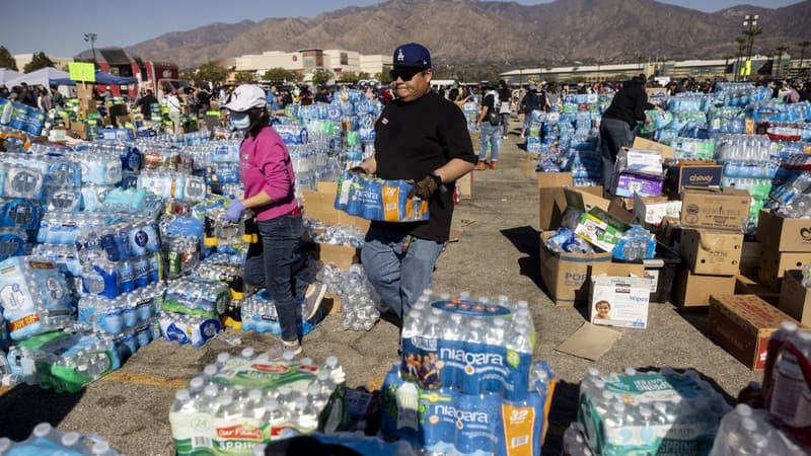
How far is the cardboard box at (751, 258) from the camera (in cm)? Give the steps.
Opposite edges: (753, 241), (748, 276)
Real size ≈ 38.1 cm
Size in the image = √((753 − 748)² + (276 − 241)²) = 35 px
Focal length ≈ 540 px
Depth = focal length × real size / size in the image = 540 × 38.1 / 35 = 587.8 cm
